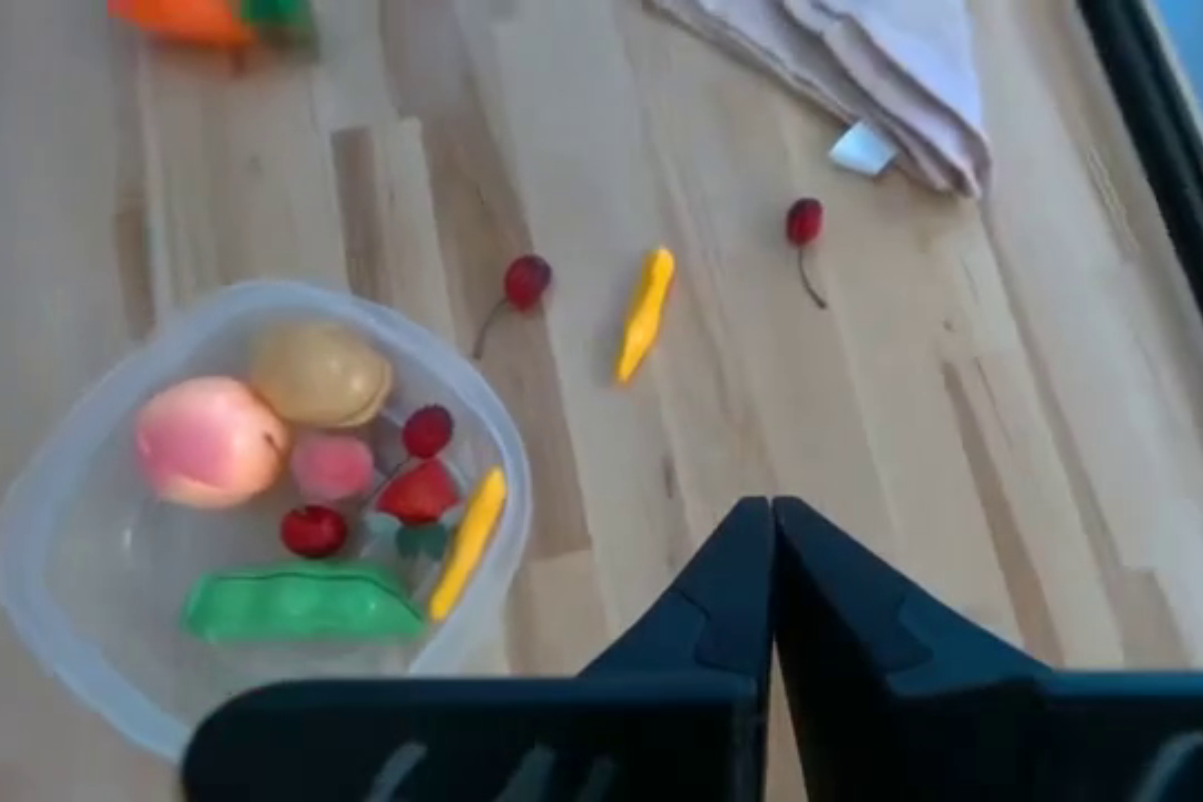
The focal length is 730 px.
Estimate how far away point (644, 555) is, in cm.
31.7
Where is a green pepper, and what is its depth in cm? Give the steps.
Location: (290, 600)
Opposite edges: (188, 600), (408, 600)
Size in the image = 408 - 188 = 220 px
Physical size: about 8.1 cm
Depth = focal length * physical size / size in the image = 730 * 8.1 / 220 = 26.9 cm
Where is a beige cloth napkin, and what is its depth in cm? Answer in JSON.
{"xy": [869, 54], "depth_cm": 35.7}
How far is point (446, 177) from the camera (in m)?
0.352
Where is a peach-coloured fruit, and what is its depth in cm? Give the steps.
Location: (212, 437)
Opposite edges: (212, 377), (212, 506)
Size in the image = 506 - 377 = 129 px
Physical size: about 5.0 cm
Depth = focal length * physical size / size in the image = 730 * 5.0 / 129 = 28.3 cm
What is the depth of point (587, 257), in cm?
34.6
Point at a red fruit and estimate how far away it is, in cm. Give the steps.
Location: (310, 526)
Opposite edges: (281, 531), (346, 531)
Size in the image = 346 - 281 = 65 px
Physical size: about 2.5 cm
Depth = focal length * physical size / size in the image = 730 * 2.5 / 65 = 28.1 cm
